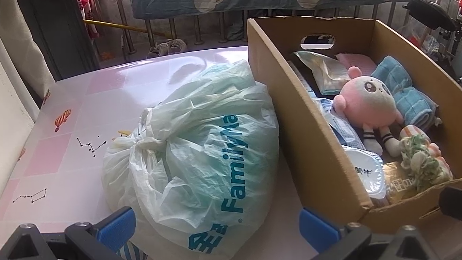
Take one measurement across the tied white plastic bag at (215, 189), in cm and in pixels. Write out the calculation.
Real size ≈ 17.4 cm
Edges: (158, 104), (248, 238)
Size in pixels = √((248 - 158)² + (238 - 104)²) = 161 px
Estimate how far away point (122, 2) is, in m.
1.288
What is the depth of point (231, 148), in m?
0.249
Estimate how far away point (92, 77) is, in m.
0.547
